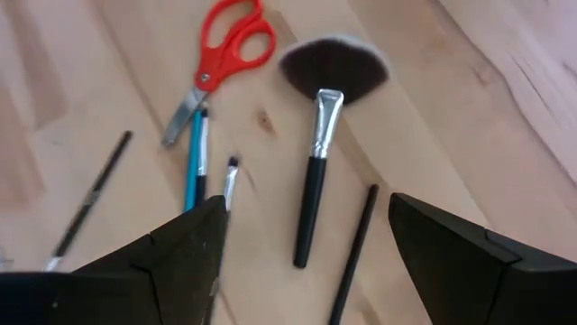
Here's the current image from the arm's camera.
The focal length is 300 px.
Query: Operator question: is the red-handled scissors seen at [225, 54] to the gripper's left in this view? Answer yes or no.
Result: yes
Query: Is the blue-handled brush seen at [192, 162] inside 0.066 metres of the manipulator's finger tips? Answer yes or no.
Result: no
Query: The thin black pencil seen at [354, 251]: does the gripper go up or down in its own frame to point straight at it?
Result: For pointing at the thin black pencil seen at [354, 251], the required vertical shift in the gripper's frame is down.
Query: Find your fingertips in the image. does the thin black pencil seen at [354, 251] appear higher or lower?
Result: In the image, the thin black pencil seen at [354, 251] appears lower than the fingertips.
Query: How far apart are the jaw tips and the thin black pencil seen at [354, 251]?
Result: It measures 9.6 centimetres.
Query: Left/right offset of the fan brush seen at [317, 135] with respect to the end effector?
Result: Close to 1.0 centimetres right.
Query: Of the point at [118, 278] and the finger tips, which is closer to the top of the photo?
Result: The finger tips are closer to the top edge than the point at [118, 278].
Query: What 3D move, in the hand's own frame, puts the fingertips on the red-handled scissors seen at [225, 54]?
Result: It's 5.4 centimetres left, 5.4 centimetres up and 12.9 centimetres forward in the gripper's frame.
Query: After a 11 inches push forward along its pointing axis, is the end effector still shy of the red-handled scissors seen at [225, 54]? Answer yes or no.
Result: no
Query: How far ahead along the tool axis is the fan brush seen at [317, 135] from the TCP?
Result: 9.2 centimetres forward.
